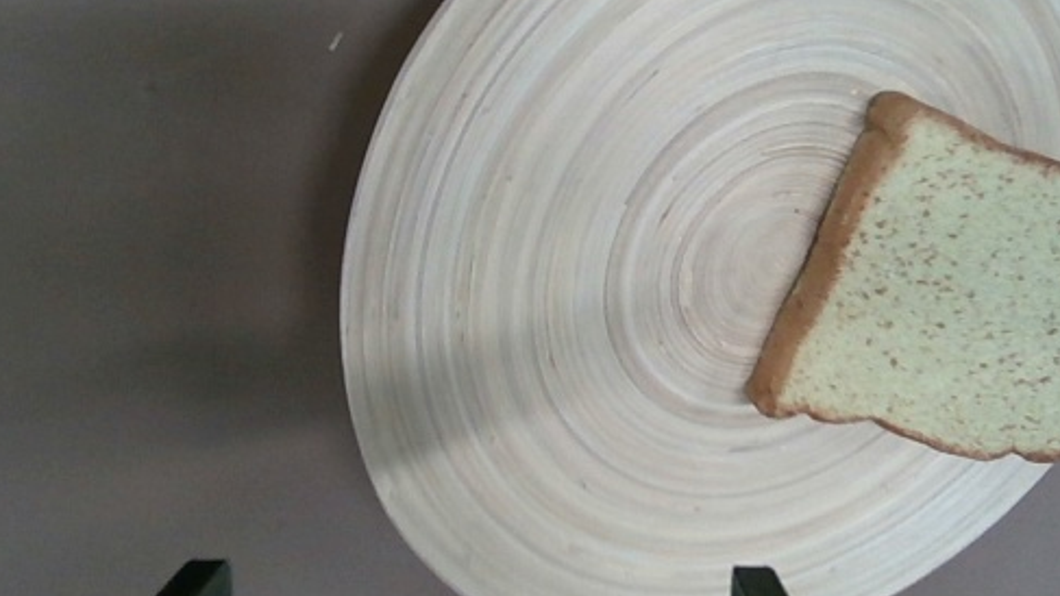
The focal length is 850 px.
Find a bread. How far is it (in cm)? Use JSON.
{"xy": [993, 299], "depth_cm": 28.4}
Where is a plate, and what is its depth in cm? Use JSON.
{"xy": [621, 122], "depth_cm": 24.5}
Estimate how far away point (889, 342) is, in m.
0.29
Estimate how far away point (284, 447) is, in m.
0.27
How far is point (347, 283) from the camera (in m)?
0.21
